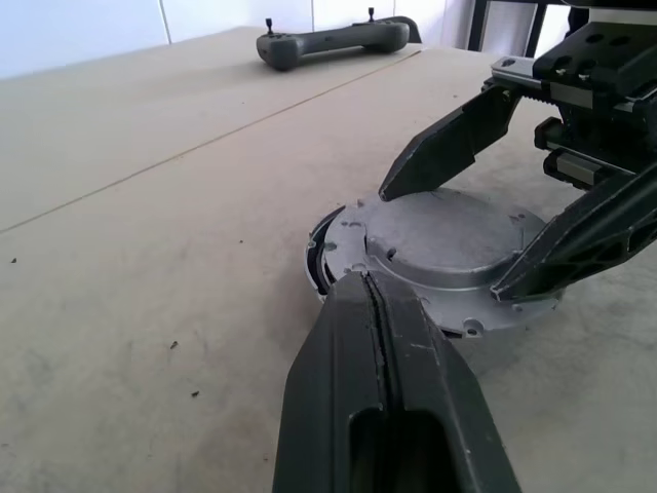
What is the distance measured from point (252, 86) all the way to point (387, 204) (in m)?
0.33

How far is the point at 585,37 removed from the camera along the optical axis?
0.469 feet

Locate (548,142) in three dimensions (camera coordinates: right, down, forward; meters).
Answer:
(0.093, -0.046, 0.169)

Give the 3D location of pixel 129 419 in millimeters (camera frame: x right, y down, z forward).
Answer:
(-68, 58, 136)

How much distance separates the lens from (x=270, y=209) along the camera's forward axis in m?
0.24

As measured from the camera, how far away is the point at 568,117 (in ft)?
0.52

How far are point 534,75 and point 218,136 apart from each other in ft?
0.81

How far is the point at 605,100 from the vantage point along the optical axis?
0.13m

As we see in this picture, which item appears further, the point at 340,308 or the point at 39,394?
the point at 39,394

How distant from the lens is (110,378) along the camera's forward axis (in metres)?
0.15

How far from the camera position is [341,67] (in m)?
0.50

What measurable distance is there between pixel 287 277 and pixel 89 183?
0.580ft

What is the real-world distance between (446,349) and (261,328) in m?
0.11

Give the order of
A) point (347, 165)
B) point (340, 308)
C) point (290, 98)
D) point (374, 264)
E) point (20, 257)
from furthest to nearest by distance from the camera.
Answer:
1. point (290, 98)
2. point (347, 165)
3. point (20, 257)
4. point (374, 264)
5. point (340, 308)

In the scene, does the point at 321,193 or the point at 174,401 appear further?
the point at 321,193

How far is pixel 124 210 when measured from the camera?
24.4cm

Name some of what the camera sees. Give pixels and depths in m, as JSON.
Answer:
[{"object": "motor housing", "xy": [326, 270], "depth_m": 0.156}]

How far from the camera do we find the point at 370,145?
0.31m
